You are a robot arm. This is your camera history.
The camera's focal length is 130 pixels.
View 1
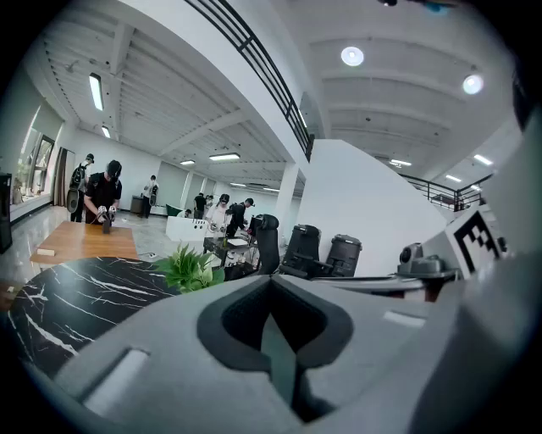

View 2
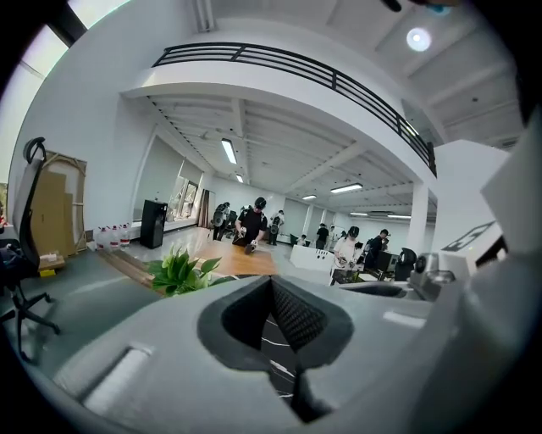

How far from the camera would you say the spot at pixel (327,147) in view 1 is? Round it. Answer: roughly 3.5 meters
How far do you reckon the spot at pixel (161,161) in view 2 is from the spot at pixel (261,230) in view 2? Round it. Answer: roughly 3.2 meters
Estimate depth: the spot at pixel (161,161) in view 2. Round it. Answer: roughly 2.6 meters
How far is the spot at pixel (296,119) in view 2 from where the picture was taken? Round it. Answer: roughly 1.7 meters
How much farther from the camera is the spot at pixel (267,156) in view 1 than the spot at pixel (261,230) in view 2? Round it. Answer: 1.1 meters
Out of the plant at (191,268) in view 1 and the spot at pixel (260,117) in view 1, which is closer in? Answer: the plant at (191,268) in view 1
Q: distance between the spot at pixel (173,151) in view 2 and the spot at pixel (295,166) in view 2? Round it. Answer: roughly 3.6 meters
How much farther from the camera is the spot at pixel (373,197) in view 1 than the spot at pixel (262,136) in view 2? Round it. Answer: 0.4 meters
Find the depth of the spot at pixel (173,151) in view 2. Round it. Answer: roughly 2.9 meters
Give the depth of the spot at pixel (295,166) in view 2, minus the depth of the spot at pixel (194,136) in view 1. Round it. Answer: 1.1 meters
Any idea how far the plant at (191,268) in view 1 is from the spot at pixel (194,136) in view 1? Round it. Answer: roughly 3.3 meters
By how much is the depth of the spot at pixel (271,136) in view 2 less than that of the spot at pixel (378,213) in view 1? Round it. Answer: 0.4 meters
